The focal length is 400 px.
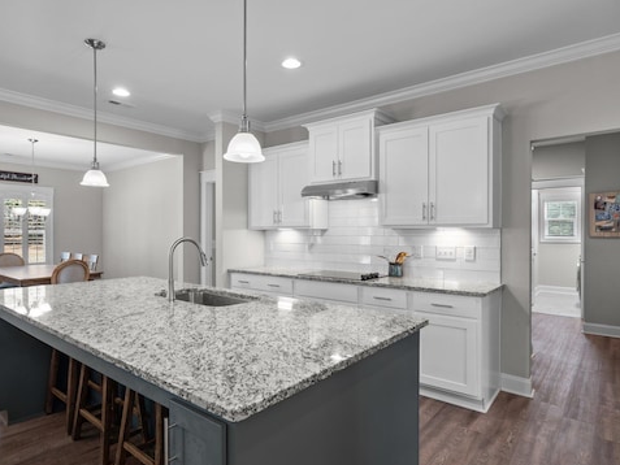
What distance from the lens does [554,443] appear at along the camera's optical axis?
2515mm

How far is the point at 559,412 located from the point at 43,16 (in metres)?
4.40

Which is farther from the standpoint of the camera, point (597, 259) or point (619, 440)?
point (597, 259)

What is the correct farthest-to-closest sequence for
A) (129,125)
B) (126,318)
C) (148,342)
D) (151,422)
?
(129,125) > (151,422) > (126,318) > (148,342)

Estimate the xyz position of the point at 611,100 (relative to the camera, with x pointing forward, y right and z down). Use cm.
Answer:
(298, 213, -93)

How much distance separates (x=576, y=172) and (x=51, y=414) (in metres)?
7.36

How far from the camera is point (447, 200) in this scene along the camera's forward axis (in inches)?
132

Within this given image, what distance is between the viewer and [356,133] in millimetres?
3798

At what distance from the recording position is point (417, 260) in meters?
3.80

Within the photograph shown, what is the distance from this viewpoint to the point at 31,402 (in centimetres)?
267

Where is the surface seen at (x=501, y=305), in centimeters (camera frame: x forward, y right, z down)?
(337, 157, 61)

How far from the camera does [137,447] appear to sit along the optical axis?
2.07 metres

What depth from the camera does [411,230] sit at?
3.85m

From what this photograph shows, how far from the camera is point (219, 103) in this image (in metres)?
4.18

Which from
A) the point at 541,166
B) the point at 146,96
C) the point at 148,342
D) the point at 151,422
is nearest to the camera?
the point at 148,342

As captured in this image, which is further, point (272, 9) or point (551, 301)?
point (551, 301)

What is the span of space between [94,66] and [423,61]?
2.65 meters

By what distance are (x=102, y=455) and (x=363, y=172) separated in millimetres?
2937

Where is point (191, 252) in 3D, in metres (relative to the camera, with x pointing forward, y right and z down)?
(5.54, -1.67, 0.29)

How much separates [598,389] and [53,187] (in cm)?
880

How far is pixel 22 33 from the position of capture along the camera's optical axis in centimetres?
266

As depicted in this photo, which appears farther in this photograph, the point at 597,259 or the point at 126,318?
the point at 597,259

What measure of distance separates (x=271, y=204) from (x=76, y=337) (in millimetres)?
3194
